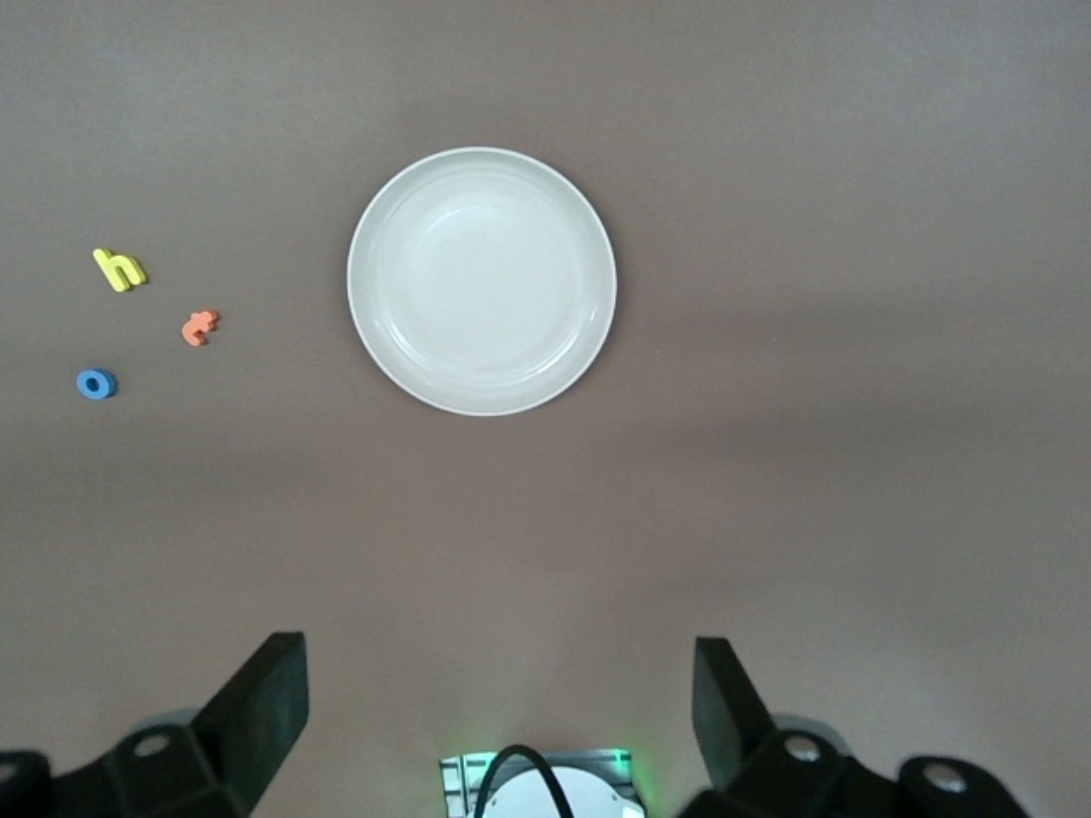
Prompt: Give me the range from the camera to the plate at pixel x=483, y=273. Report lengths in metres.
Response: 0.50

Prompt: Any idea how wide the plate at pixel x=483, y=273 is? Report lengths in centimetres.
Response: 20

